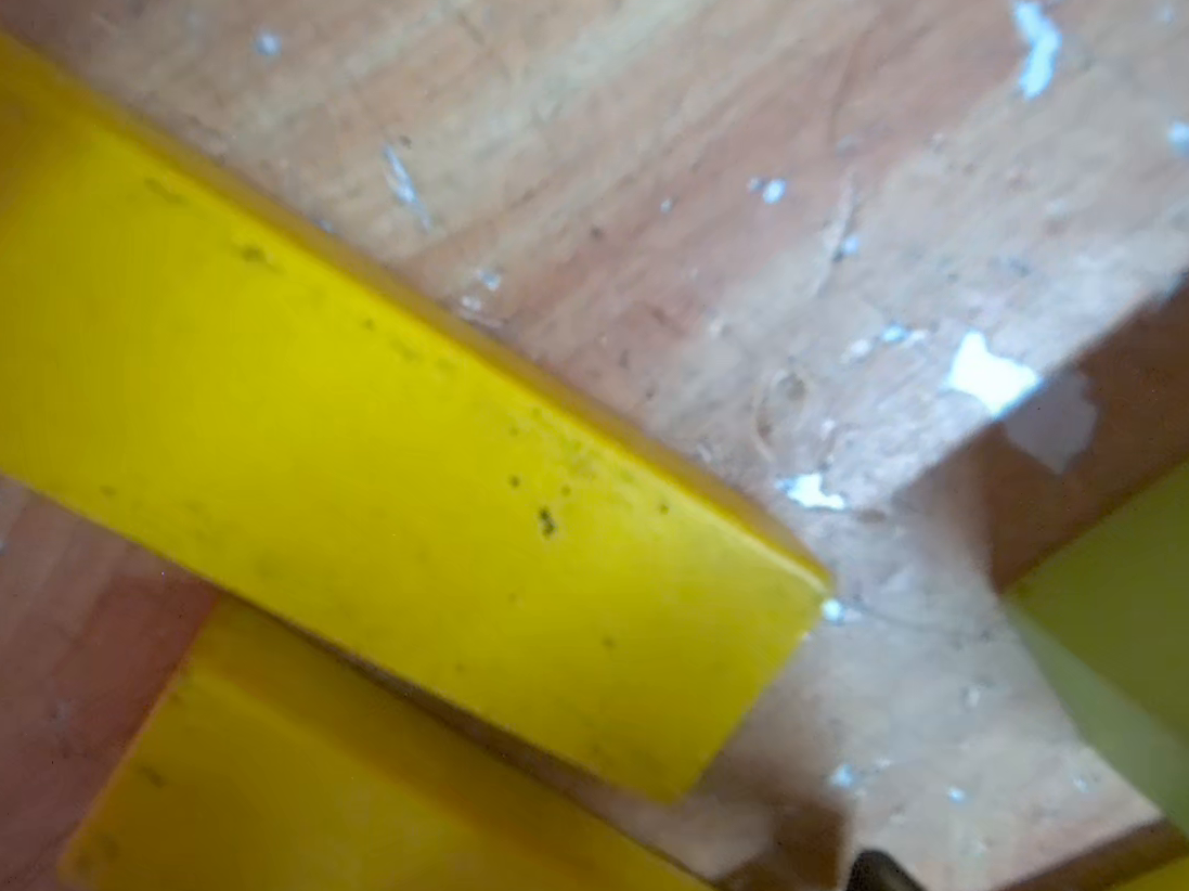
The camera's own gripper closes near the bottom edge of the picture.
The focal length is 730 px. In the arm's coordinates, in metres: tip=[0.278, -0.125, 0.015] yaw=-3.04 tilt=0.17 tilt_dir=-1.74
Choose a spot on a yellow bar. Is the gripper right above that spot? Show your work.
Yellow bar: pixel (41, 283)
Spot straight below the gripper: (518, 890)
Gap right in the image ≈ -0.040 m
Gap up in the image ≈ 0.073 m
Image right, in the arm's axes = (cos(yaw), sin(yaw)) = (cos(-3.04), sin(-3.04)) = (-0.995, -0.101)
Image up, in the arm's axes = (-sin(yaw), cos(yaw)) = (0.101, -0.995)
Move = gap right * image right + gap up * image up = -0.040 * (-0.995, -0.101) + 0.073 * (0.101, -0.995) = (0.047, -0.069) m
New position = tip + move = (0.278, -0.125) + (0.047, -0.069) = (0.325, -0.194) m
Distance to move = sqrt(0.047^2 + (-0.069)^2) = 0.083 m
Lined up (within 0.02 m)? 0.083 >= 0.02, so no
